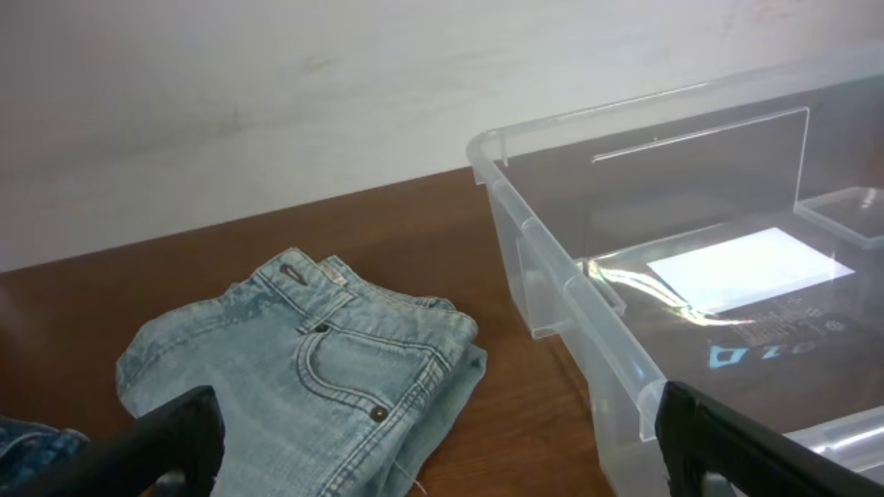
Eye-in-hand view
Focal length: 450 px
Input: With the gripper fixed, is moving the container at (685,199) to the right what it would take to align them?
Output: no
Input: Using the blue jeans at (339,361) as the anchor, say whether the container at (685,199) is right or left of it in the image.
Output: right
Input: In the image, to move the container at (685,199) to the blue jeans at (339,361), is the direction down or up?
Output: down
